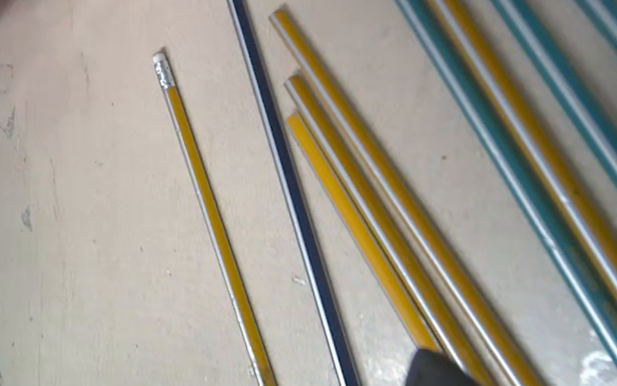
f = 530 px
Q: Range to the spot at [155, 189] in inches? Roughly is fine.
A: 11 in.
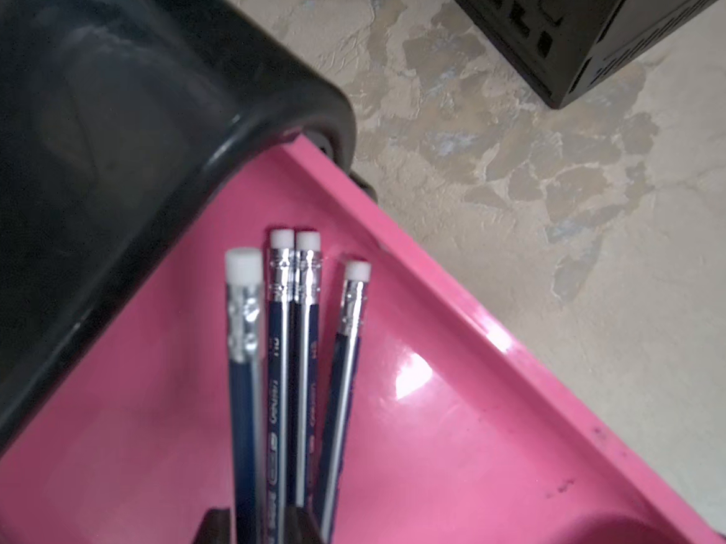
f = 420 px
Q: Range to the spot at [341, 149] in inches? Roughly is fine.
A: 4 in.
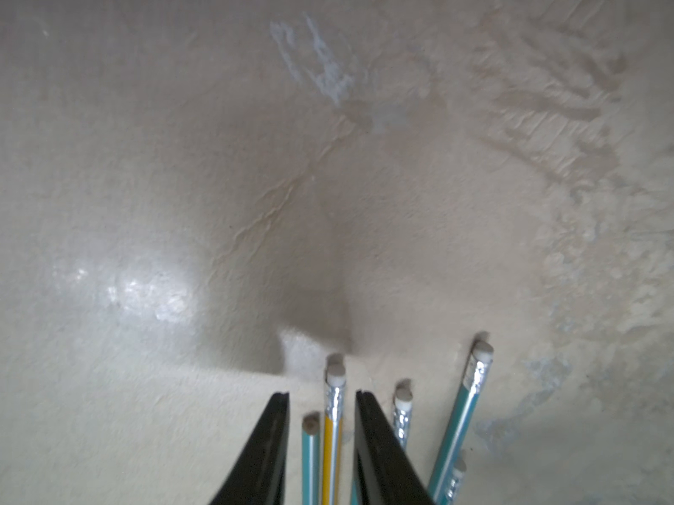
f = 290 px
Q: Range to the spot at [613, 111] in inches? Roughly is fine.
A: 4 in.
